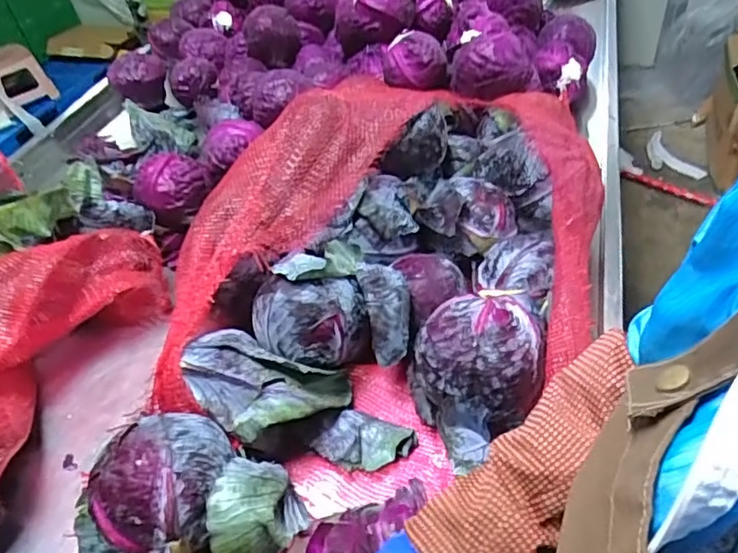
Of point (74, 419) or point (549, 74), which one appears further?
point (549, 74)

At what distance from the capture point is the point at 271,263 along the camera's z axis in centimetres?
69.6

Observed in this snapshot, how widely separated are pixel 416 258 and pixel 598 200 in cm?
27.1

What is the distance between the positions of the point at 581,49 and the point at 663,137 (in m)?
1.296

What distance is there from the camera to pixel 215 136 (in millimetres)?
968

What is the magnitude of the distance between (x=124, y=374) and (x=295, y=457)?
0.281 meters

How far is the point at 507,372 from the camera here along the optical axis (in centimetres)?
57.7

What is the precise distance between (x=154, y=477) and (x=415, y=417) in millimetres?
286

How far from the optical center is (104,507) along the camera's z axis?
1.707 ft

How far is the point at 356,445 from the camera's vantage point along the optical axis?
652mm

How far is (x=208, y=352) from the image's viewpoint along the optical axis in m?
0.635

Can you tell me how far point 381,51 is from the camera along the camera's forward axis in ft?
3.386

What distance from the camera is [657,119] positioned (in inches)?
86.35

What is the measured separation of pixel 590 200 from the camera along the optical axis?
2.540 feet

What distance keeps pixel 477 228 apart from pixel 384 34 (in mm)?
454

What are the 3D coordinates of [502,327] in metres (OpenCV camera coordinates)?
(0.134, 0.051, 0.592)

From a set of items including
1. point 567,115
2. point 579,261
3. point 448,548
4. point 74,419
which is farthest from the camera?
point 567,115

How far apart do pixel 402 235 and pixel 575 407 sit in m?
0.391

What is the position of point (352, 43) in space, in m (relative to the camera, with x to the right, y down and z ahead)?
(-0.031, -0.439, 1.114)

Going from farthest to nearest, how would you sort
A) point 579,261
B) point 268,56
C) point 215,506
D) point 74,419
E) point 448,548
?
point 268,56, point 74,419, point 579,261, point 215,506, point 448,548

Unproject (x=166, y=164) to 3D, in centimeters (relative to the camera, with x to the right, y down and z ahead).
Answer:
(-30.7, -17.0, 90.2)

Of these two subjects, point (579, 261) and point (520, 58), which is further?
point (520, 58)

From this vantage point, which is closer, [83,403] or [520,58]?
[83,403]
